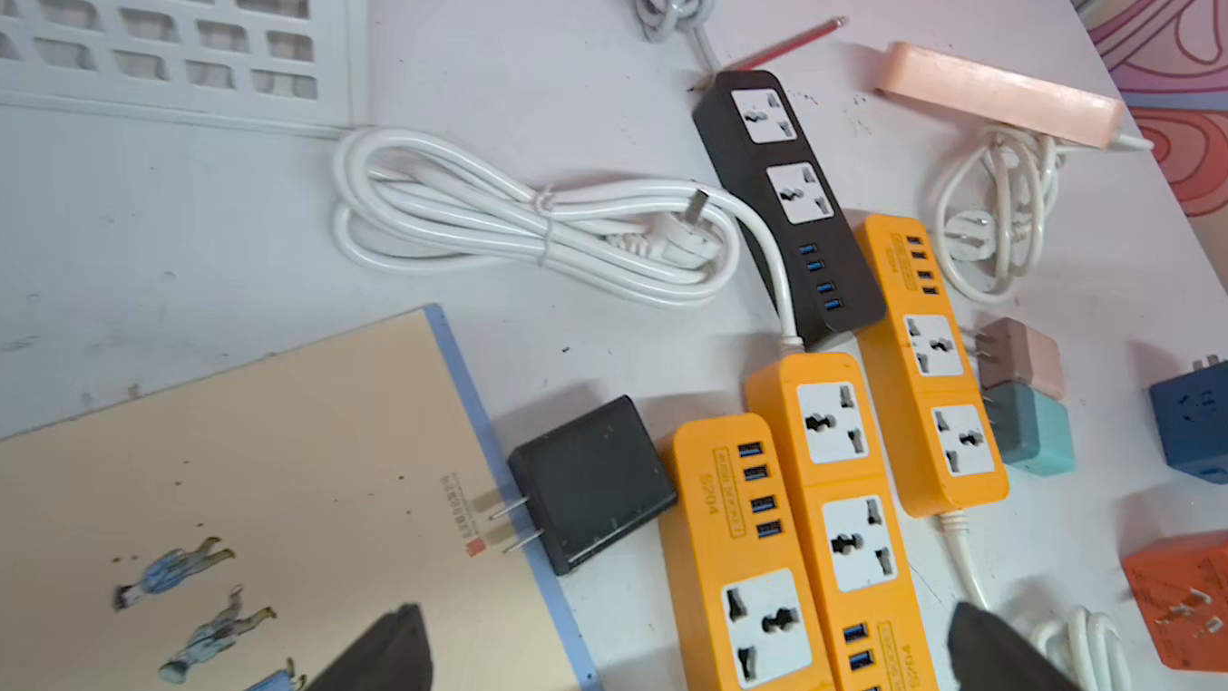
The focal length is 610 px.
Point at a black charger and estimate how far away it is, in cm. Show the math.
Location: (591, 484)
Opposite edges: (530, 516), (658, 453)
Size in the image = sqrt((658 - 530)^2 + (516 - 453)^2) = 143 px
True size ≈ 5.4 cm
Distance from the camera = focal length * true size / size in the image = 610 * 5.4 / 143 = 23.0 cm
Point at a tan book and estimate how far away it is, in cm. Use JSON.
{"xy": [186, 522], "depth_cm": 19.8}
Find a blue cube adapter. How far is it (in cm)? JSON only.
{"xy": [1227, 426], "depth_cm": 40.6}
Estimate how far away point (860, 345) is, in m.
0.351
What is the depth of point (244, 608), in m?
0.196
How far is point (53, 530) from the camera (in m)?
0.185
